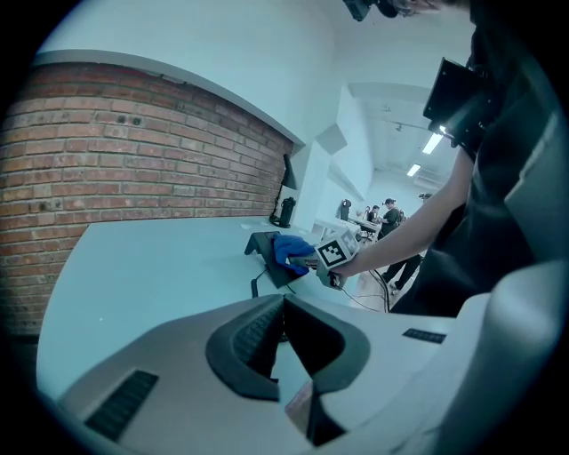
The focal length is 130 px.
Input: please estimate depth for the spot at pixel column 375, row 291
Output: Close to 191.2 centimeters.
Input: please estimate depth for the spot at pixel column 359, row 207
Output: Close to 437.7 centimeters.
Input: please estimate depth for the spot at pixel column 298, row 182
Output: Close to 112.1 centimeters.
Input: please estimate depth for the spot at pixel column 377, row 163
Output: Close to 421.3 centimeters.
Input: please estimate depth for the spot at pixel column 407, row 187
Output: Close to 370.9 centimeters.
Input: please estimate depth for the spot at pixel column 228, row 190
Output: Close to 79.4 centimeters.
